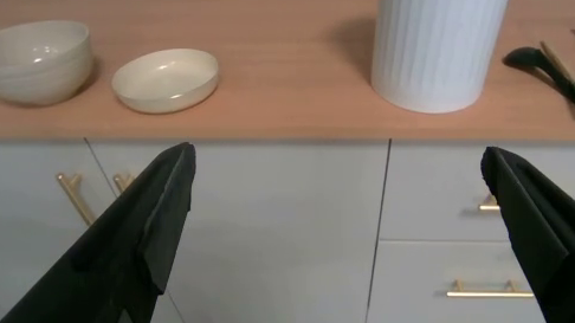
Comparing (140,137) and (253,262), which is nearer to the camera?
(140,137)

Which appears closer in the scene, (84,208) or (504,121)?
(504,121)

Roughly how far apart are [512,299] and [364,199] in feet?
1.394

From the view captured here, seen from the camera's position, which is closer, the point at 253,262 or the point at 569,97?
the point at 569,97

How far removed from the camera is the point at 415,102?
0.433 m

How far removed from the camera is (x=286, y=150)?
1.549 feet

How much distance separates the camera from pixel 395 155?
1.522ft

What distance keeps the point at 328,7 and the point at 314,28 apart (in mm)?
93

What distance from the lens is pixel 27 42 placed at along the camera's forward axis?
538 mm

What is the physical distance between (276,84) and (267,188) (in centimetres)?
13.9

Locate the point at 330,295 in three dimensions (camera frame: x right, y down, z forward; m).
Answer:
(0.085, 0.260, 0.743)

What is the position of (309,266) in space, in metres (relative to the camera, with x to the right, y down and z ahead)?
(0.039, 0.184, 0.671)

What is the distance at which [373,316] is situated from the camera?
798 millimetres

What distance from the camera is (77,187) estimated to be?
1.832ft

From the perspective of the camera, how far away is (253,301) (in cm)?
79.5

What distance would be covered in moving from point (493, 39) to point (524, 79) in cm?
13.2

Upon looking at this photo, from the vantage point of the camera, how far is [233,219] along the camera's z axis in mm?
586

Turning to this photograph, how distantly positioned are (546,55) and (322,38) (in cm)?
31.1

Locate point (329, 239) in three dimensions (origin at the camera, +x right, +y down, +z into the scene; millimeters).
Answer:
(67, 123, 605)

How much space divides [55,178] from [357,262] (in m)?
0.472

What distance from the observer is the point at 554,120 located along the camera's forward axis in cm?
42.6
